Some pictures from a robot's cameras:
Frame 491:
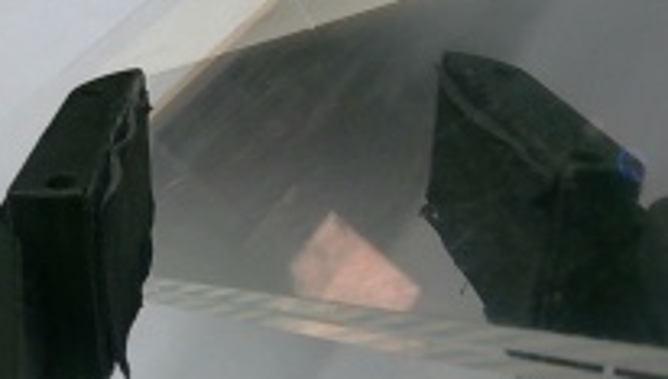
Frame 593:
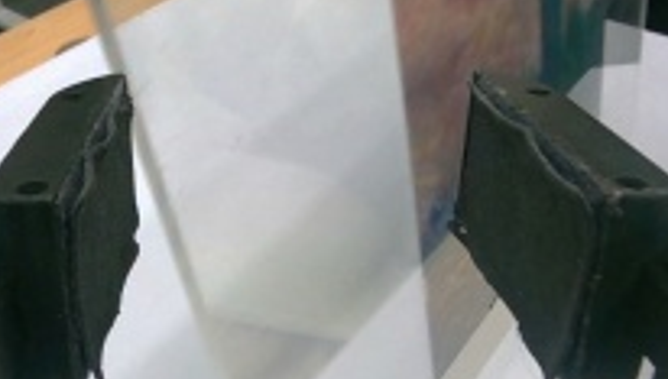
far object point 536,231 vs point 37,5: Point 37,5
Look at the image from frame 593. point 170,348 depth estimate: 322 millimetres
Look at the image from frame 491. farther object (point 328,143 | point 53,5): Point 53,5
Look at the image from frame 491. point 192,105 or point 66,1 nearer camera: Point 192,105
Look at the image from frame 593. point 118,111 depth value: 97 millimetres
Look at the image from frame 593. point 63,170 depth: 78 millimetres
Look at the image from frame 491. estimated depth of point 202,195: 241 millimetres
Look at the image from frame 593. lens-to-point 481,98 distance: 108 millimetres
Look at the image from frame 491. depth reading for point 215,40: 307 millimetres
